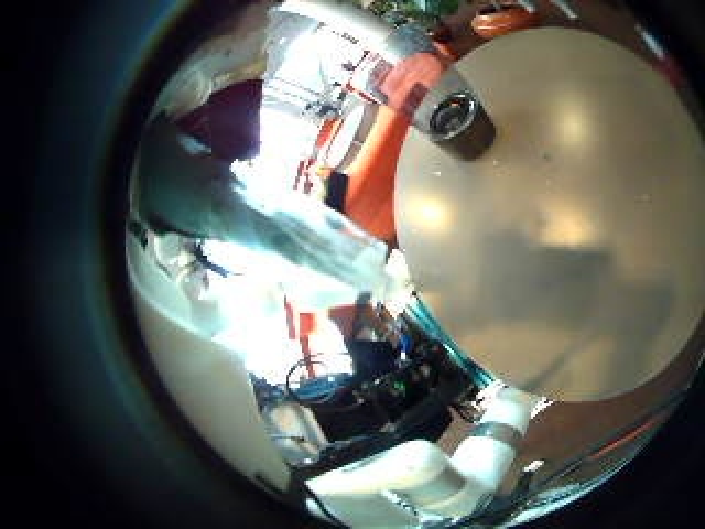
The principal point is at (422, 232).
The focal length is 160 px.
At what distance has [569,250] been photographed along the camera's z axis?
7.40 inches

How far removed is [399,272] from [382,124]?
33.66 inches

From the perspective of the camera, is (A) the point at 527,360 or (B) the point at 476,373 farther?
(B) the point at 476,373

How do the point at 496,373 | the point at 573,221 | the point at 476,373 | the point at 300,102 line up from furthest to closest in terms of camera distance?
the point at 300,102 → the point at 476,373 → the point at 496,373 → the point at 573,221

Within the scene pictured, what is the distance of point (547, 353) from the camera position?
6.94 inches

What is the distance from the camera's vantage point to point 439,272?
1.096 feet

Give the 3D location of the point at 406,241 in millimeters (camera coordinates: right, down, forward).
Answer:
(-42, 21, 410)

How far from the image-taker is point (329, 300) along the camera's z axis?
0.314m

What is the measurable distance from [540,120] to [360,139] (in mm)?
1935

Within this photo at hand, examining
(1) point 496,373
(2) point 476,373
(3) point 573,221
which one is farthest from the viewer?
(2) point 476,373

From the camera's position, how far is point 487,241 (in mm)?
276

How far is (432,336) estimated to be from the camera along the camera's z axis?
399 millimetres

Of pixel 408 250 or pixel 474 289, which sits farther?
pixel 408 250

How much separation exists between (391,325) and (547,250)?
20.14 inches

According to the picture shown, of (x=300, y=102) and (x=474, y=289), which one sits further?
(x=300, y=102)

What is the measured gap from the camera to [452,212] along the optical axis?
1.090 feet

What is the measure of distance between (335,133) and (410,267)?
2.858m

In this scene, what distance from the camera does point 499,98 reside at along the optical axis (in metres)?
0.281

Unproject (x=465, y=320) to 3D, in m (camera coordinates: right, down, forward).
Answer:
(0.080, 0.163, 0.280)

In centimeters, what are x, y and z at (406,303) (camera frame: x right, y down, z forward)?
(-5.0, 21.0, 47.0)

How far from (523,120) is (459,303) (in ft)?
1.228

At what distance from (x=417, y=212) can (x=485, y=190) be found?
172mm

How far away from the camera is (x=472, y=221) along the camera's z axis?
300 millimetres
